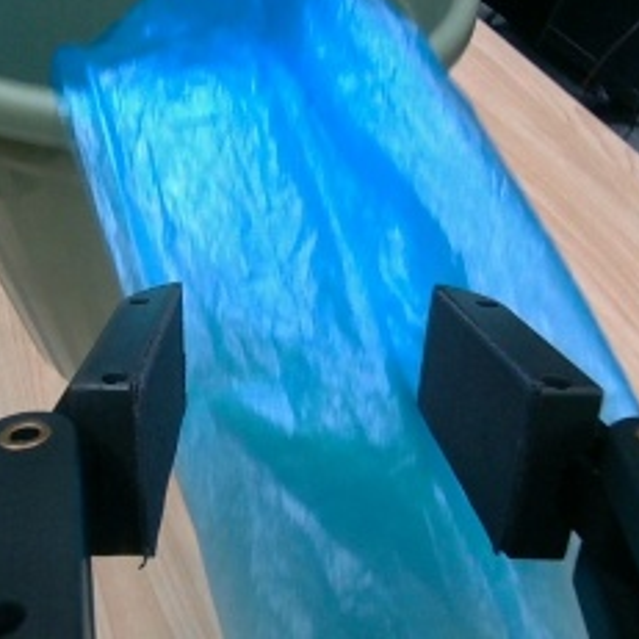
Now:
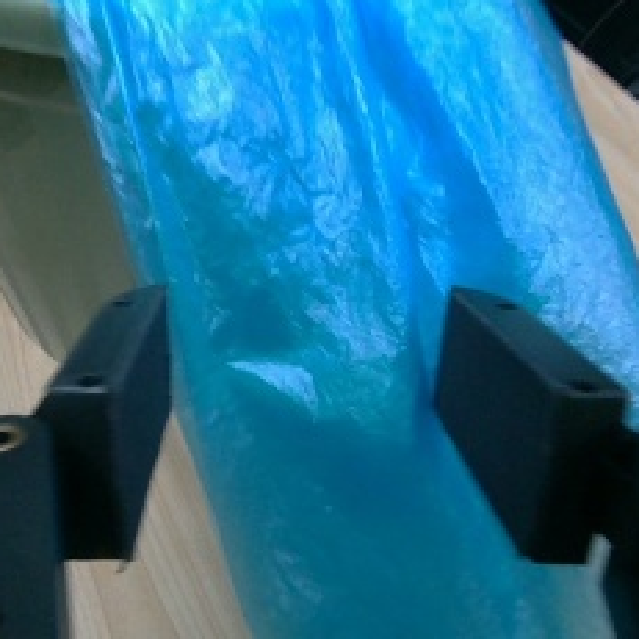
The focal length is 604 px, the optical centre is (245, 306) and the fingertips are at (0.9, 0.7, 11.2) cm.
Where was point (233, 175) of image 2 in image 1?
[205, 226]
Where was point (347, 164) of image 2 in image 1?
[303, 216]
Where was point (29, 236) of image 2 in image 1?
[44, 275]
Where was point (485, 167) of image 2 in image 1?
[438, 212]
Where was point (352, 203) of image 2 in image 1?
[310, 245]
